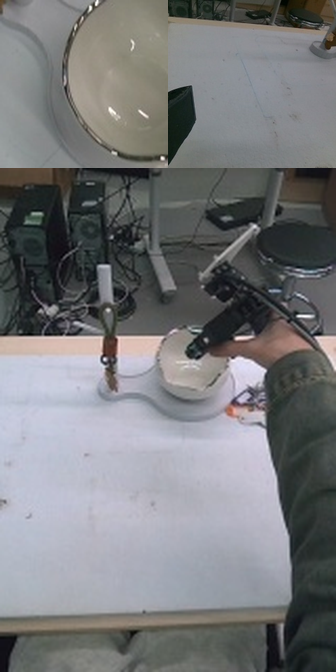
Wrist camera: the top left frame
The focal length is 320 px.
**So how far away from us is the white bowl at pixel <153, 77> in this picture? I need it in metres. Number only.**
0.293

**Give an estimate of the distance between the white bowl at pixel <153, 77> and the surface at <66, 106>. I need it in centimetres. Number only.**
8.2

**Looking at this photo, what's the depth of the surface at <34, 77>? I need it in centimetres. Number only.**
30.6

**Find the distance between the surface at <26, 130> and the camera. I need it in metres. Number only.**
0.290

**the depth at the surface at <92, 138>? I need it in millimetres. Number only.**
224

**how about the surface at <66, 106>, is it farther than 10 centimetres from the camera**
Yes.

